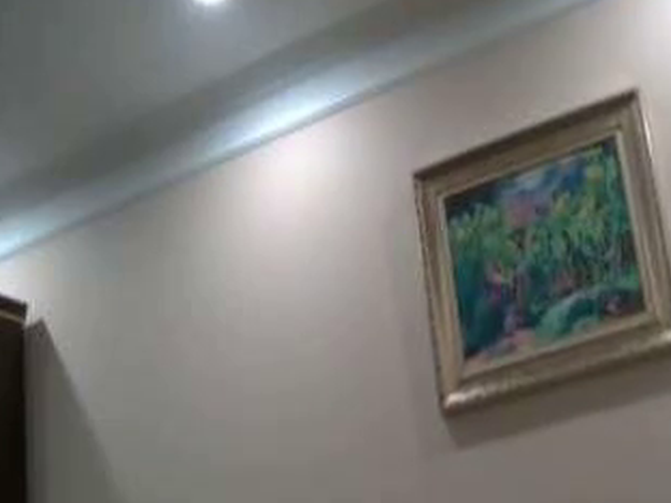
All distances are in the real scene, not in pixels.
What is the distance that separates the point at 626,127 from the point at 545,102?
298 millimetres

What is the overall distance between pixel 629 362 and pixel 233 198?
1.597 metres

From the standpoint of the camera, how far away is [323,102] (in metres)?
2.785

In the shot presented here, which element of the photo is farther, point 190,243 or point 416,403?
point 190,243

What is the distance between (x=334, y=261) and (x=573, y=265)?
875 millimetres

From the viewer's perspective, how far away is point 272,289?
2.720 meters

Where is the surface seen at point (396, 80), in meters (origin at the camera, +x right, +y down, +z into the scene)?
(0.236, -0.475, 2.667)

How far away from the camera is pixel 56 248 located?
3.272 meters

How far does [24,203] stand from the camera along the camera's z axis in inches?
133.25

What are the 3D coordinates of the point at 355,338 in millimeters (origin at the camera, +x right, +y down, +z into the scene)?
(77, 235, 2513)

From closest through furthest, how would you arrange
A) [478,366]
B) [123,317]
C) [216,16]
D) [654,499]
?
[654,499] < [478,366] < [216,16] < [123,317]

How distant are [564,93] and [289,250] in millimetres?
1097

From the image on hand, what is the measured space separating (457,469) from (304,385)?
62.6 cm

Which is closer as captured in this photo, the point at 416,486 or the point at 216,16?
the point at 416,486

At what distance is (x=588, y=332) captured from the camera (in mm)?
2140

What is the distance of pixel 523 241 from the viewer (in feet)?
7.540

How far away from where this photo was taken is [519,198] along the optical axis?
7.638 ft

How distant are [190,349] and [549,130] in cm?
150.3

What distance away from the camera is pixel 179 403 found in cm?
280.1

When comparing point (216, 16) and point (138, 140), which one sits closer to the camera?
point (216, 16)

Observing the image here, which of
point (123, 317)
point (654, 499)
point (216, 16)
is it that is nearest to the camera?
point (654, 499)

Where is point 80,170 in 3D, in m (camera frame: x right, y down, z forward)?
(-1.082, -0.250, 3.247)

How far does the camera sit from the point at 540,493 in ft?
6.903
